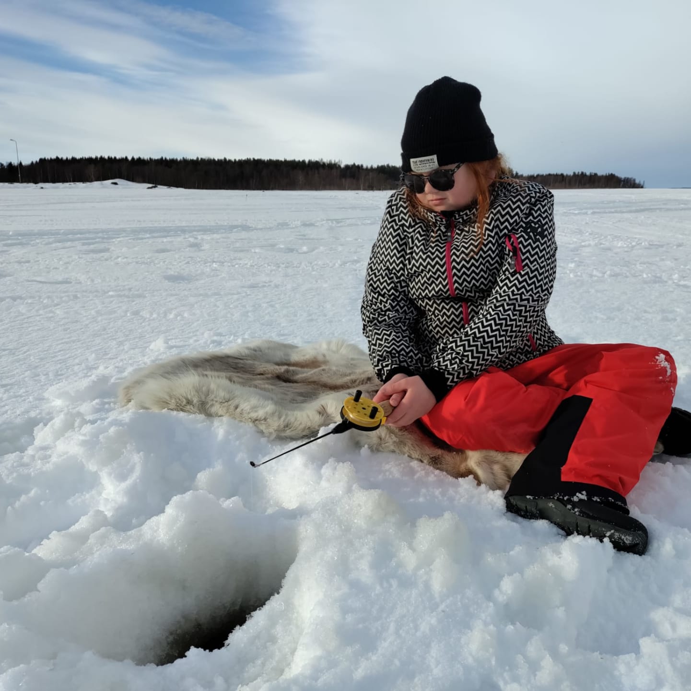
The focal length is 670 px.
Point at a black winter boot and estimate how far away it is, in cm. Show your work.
Position in the image: (584, 519)
Opposite edges: (505, 497), (647, 535)
Span in the image = √((647 - 505)² + (535 - 497)²) = 147 px
True span ≈ 24.4 cm
Distance from the camera = focal length · true span / span in the image = 670 · 24.4 / 147 = 111.2 cm
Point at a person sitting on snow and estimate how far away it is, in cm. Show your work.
Position in the image: (505, 334)
Opposite edges: (405, 121), (634, 551)
Span in the image = √((634 - 405)² + (551 - 121)²) = 487 px
True span ≈ 100.4 cm
Distance from the camera = focal length · true span / span in the image = 670 · 100.4 / 487 = 138.1 cm
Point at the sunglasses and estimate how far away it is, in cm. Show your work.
Position in the image: (434, 179)
Opposite edges: (404, 184), (462, 167)
Span in the image = √((462 - 404)² + (184 - 167)²) = 60 px
True span ≈ 12.5 cm
Distance from the camera = focal length · true span / span in the image = 670 · 12.5 / 60 = 139.6 cm
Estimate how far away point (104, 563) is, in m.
1.010
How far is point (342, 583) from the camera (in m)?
0.988
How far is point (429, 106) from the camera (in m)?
1.365
